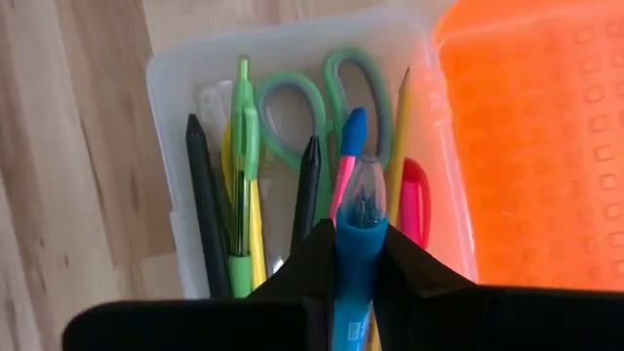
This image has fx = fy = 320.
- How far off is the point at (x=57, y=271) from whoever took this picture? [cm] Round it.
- Looks like 17 centimeters.
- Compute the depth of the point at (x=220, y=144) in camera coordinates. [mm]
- Somewhere near 167 millimeters.
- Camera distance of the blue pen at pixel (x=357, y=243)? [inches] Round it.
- That's 3 inches.
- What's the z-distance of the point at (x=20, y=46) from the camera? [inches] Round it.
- The camera is 6 inches from the point at (x=20, y=46).
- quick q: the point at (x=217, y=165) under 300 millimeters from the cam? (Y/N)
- Y
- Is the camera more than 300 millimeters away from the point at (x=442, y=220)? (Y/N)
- N
